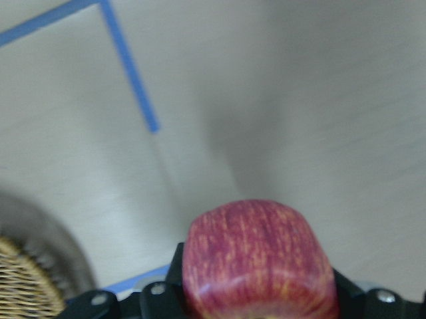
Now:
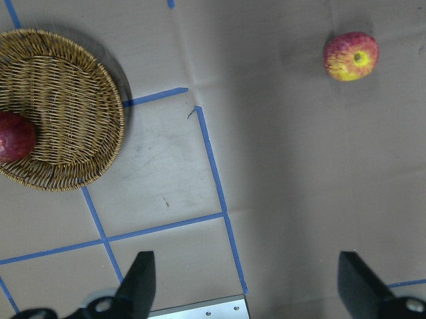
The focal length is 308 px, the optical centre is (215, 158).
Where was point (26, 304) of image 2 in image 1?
out of view
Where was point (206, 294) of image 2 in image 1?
out of view
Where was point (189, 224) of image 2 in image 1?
out of view
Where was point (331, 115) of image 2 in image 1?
out of view
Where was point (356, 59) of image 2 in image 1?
out of view
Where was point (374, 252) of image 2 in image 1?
out of view
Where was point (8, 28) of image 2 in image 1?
out of view
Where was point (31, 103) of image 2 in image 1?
out of view
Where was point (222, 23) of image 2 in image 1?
[257, 132]
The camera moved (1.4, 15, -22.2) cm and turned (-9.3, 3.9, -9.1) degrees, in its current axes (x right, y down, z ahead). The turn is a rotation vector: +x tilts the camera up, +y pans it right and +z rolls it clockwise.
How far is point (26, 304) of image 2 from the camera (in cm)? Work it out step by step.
Match in image 1: out of view, so can't triangulate
Depth by eye: about 62.3 cm
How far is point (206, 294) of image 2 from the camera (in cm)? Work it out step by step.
Match in image 1: out of view, so can't triangulate
Depth by eye: about 62.6 cm
